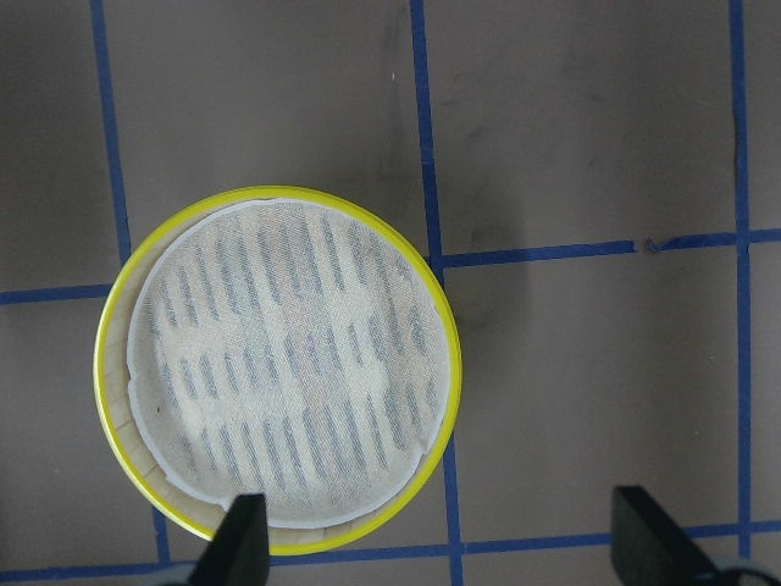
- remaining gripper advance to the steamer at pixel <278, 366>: 22.6 cm
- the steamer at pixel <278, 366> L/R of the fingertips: Left
